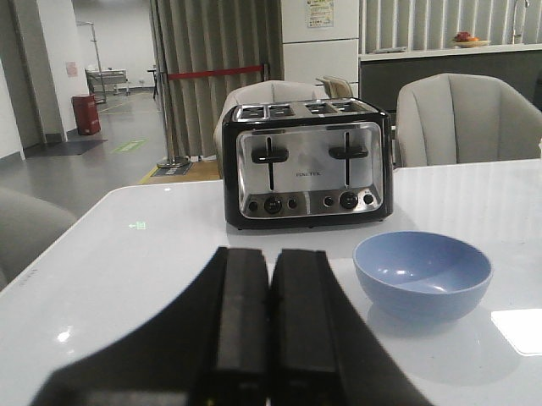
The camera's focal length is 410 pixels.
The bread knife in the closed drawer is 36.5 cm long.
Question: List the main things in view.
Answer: toaster, blue bowl, white table, chairs, curtain, black gripper

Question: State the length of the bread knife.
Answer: The bread knife is 36.5 cm long.

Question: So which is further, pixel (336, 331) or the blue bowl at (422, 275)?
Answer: The blue bowl at (422, 275)

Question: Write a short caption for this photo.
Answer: A black gripper reaches over a white table holding a toaster and a blue bowl.

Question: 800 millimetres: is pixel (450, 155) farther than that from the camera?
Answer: Yes

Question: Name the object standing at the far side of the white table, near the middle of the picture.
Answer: a four-slot toaster

